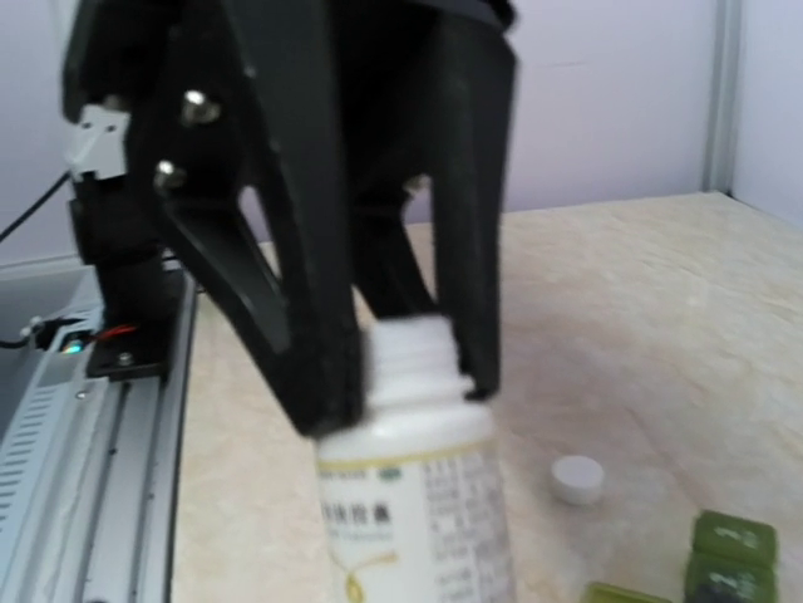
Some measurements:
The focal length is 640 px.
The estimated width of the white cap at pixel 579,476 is 3 centimetres.
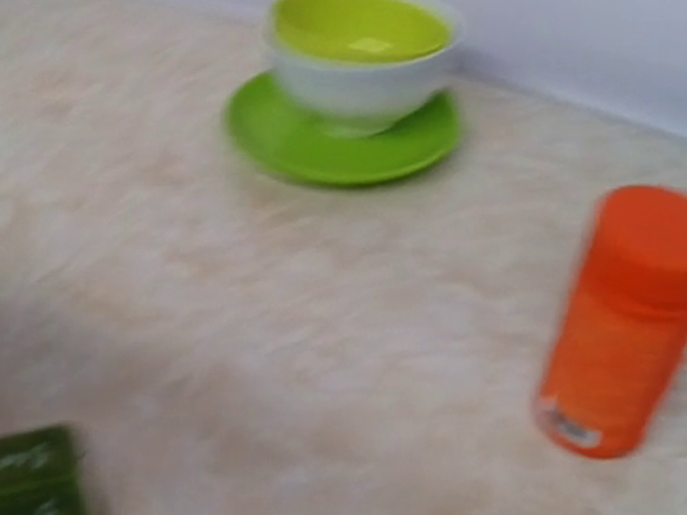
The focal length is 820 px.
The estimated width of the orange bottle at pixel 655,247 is 5 centimetres.
